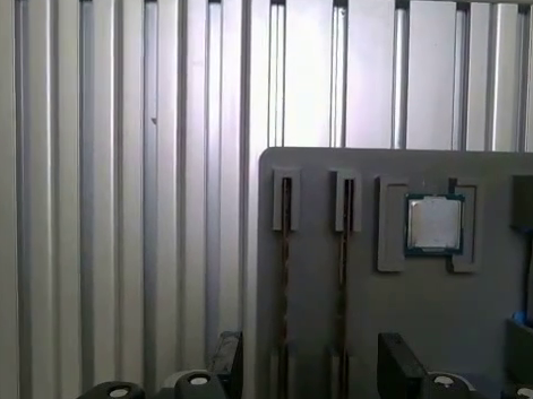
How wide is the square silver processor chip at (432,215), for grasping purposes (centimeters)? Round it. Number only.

3

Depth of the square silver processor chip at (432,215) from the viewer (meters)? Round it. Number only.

0.27

